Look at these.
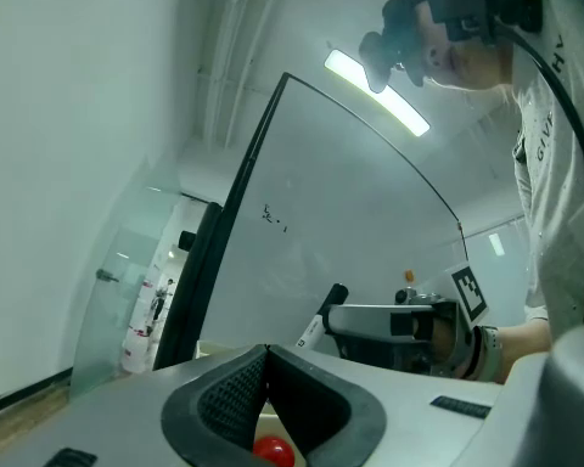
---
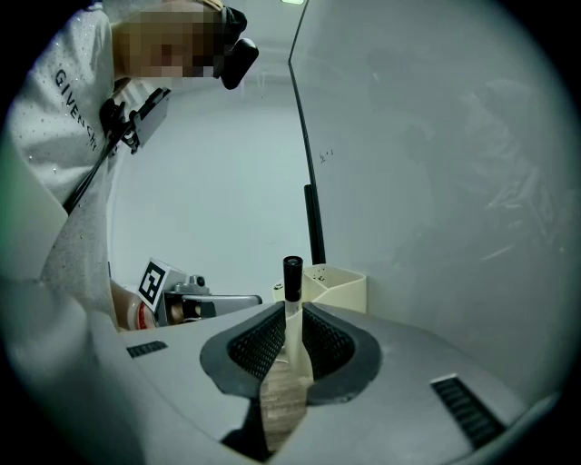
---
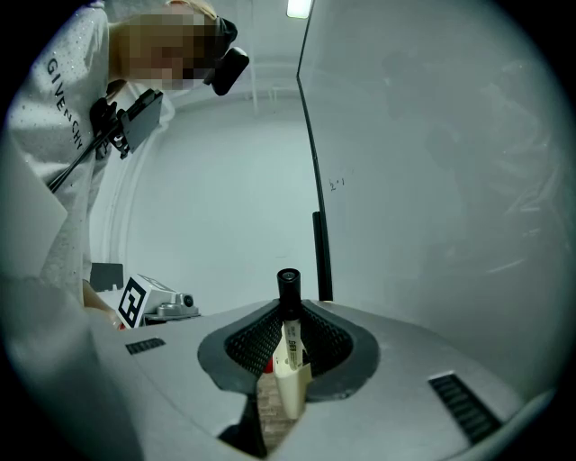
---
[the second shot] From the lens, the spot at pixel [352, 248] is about 17.2 cm away.
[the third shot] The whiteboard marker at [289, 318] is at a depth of 10.0 cm.
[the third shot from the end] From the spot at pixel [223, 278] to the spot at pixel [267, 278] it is 6.0 cm.
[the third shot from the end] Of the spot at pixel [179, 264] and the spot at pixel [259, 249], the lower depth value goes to the spot at pixel [259, 249].
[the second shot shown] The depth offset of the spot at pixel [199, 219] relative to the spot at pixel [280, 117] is -22.9 cm.
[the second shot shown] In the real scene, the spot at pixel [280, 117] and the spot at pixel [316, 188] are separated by 182.6 cm, point to point.
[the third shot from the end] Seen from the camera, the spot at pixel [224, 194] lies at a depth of 267.3 cm.
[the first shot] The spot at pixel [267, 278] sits 24.2 cm from the camera.
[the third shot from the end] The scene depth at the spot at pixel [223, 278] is 21.2 cm.
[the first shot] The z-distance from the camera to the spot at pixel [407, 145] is 236.3 cm.
